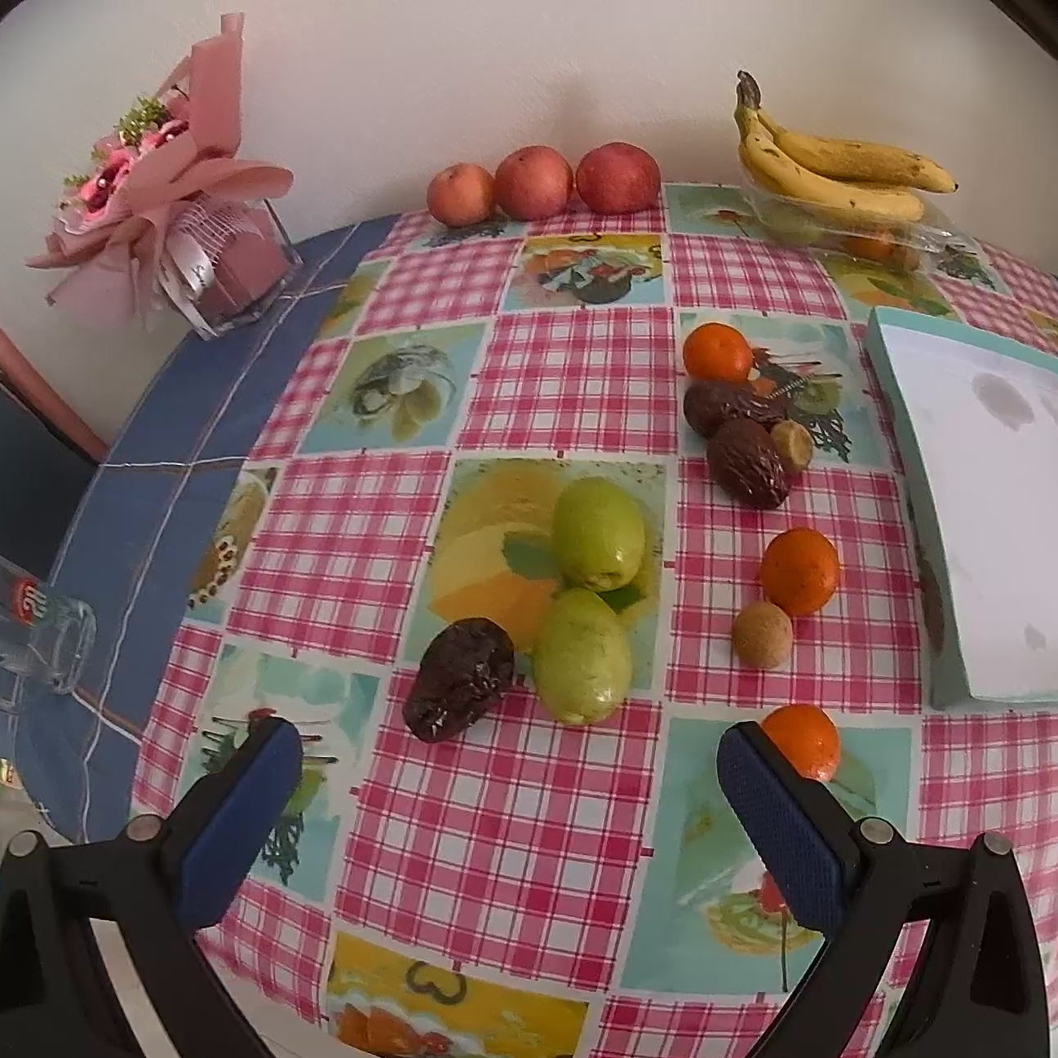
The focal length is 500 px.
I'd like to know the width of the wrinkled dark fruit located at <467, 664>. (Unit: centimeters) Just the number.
3.6

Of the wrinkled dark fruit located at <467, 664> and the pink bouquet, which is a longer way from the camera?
pink bouquet

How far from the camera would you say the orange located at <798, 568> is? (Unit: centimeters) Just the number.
17.3

